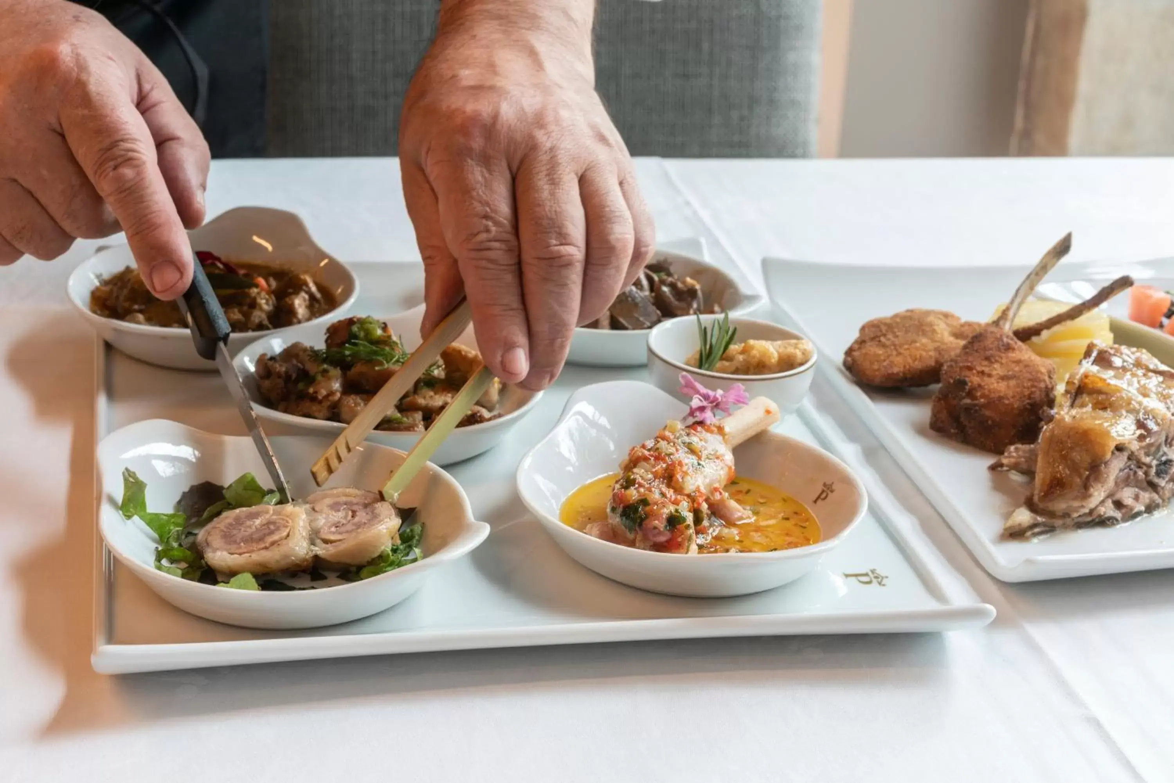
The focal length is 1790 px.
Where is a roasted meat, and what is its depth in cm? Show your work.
Location: (365, 377)
Opposite edges: (257, 367), (499, 388)
Apparent size = sqrt((499 - 257)^2 + (388 - 367)^2) = 243 px
Actual size: about 11.5 cm
Depth = focal length * actual size / apparent size = 1790 * 11.5 / 243 = 84.7 cm
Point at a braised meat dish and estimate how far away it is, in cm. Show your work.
Location: (233, 291)
Opposite edges: (89, 298), (331, 296)
Apparent size = sqrt((331 - 89)^2 + (298 - 296)^2) = 242 px
Actual size: about 12.9 cm
Depth = focal length * actual size / apparent size = 1790 * 12.9 / 242 = 95.4 cm
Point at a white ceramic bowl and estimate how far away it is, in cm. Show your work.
Location: (238, 456)
Opposite edges: (105, 494), (471, 551)
Apparent size = sqrt((471 - 105)^2 + (551 - 494)^2) = 370 px
Actual size: about 15.3 cm
Depth = focal length * actual size / apparent size = 1790 * 15.3 / 370 = 74.0 cm
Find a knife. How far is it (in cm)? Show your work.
Location: (218, 352)
Opposite edges: (193, 254), (287, 500)
Apparent size = sqrt((287 - 193)^2 + (500 - 254)^2) = 263 px
Actual size: about 12.2 cm
Depth = focal length * actual size / apparent size = 1790 * 12.2 / 263 = 83.0 cm
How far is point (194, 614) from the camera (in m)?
0.688
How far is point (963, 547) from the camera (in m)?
0.772
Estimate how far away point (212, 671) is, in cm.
67.1
